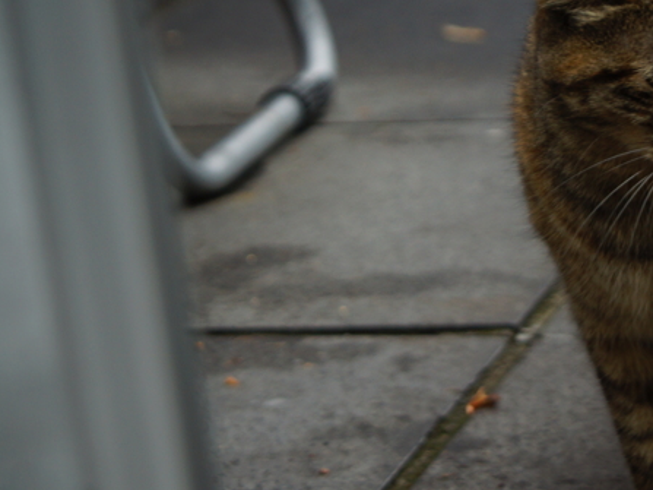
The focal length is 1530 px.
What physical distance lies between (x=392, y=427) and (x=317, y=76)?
1830 mm

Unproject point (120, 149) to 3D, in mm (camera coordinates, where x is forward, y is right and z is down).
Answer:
(1255, -169, -78)

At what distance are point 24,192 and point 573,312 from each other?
155 centimetres

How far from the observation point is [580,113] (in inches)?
99.1

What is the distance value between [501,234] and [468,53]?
52.0 inches

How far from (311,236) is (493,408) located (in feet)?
3.44

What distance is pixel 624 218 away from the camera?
2.54 metres

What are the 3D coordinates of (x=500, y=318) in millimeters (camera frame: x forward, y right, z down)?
(3586, 407, 171)

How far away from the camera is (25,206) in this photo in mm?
1300

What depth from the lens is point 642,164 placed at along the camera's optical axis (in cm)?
249

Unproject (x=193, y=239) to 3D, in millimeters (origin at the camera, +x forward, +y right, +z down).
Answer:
(4208, -364, -17)

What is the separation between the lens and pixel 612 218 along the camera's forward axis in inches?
99.3

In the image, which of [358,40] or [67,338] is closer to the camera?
[67,338]

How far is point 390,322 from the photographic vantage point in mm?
3623

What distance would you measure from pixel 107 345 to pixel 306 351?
7.35 ft

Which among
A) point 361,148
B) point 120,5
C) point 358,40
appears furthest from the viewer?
point 358,40

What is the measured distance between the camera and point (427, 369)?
134 inches

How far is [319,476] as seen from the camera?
119 inches

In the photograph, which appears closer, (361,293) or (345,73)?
(361,293)

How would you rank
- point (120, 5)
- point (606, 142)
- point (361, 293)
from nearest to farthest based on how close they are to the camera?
point (120, 5)
point (606, 142)
point (361, 293)

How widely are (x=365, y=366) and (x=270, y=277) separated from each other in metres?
0.58

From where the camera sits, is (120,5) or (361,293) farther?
(361,293)

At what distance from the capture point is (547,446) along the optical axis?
3059 mm
